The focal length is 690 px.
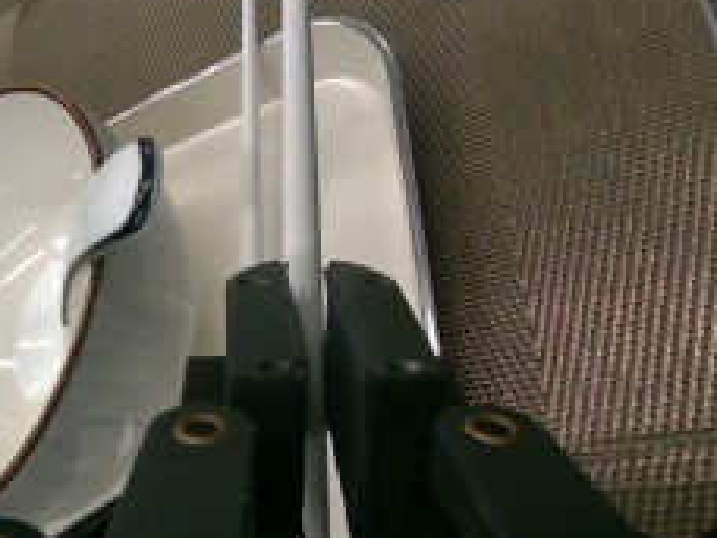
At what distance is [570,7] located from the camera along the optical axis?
183 millimetres

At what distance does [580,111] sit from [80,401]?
132mm

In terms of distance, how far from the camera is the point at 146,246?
0.472 feet

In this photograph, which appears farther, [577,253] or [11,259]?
[11,259]

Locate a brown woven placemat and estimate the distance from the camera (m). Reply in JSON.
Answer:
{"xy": [592, 187], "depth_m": 0.166}

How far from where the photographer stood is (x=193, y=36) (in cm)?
24.7

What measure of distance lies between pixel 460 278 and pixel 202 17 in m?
0.146

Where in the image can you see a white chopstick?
(294, 92)

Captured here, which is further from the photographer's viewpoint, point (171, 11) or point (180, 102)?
point (171, 11)

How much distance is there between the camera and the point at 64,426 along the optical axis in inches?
5.07

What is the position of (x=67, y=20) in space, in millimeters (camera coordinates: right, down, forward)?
(-130, -112, 290)

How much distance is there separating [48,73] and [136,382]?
0.657 feet

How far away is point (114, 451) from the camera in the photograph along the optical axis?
5.81 inches

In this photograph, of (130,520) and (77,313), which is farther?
(77,313)

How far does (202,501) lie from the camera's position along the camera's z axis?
5.8 centimetres

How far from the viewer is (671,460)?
0.142m

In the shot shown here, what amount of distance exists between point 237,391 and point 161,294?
0.268ft

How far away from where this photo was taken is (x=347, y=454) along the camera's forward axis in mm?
84

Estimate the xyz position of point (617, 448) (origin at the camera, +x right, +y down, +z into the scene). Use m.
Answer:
(0.051, 0.036, 0.147)
